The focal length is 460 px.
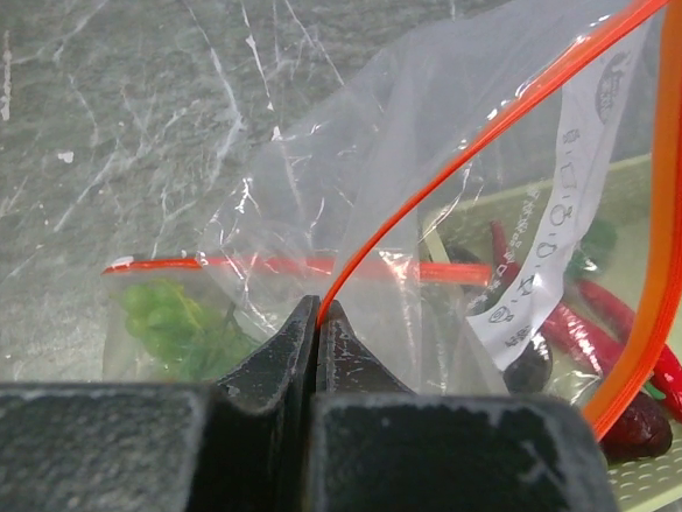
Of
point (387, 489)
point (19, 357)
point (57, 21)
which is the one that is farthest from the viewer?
point (57, 21)

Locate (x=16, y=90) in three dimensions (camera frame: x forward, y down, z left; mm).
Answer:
(399, -146, 287)

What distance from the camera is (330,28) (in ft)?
1.570

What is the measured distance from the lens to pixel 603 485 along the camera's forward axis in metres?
0.033

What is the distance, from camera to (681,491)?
0.847 feet

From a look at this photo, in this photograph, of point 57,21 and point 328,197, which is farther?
point 57,21

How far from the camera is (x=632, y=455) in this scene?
31.2 centimetres

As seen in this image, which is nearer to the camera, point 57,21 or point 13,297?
point 13,297

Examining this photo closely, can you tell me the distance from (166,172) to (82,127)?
0.284ft

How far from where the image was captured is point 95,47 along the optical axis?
0.428m

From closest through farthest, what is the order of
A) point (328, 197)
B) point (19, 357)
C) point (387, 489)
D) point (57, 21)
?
1. point (387, 489)
2. point (19, 357)
3. point (328, 197)
4. point (57, 21)

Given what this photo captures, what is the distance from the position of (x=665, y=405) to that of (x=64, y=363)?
17.58 inches

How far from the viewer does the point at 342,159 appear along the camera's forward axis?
0.411 m

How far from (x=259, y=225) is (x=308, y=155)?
83 mm

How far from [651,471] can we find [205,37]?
1.687 ft

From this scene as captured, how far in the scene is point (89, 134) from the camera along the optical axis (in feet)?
1.282

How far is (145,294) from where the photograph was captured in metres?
0.339

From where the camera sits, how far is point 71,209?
1.190 ft

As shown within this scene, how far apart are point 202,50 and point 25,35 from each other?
162 mm

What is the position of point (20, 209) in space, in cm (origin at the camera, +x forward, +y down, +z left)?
(35.7, -3.7, 25.3)

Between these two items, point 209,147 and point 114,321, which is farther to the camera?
point 209,147

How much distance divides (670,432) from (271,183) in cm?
35.3

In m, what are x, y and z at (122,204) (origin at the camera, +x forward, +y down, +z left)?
(0.370, -0.042, 0.178)
